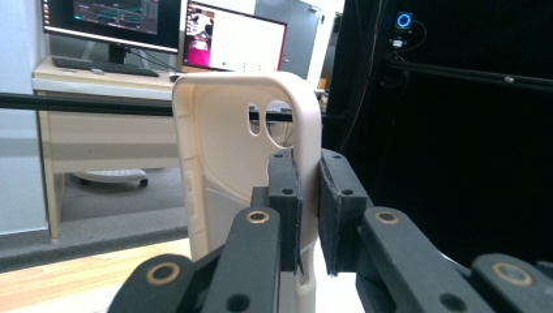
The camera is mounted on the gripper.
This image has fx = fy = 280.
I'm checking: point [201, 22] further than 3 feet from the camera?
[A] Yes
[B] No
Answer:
A
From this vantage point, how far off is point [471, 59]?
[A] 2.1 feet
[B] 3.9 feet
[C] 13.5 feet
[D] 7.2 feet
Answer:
B
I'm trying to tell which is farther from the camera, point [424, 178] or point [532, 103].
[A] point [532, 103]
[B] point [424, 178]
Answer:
B
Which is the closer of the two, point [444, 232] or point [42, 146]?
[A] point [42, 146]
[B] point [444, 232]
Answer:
A
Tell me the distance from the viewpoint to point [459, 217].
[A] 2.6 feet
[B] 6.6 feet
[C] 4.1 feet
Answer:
C
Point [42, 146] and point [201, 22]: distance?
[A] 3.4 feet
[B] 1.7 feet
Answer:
A
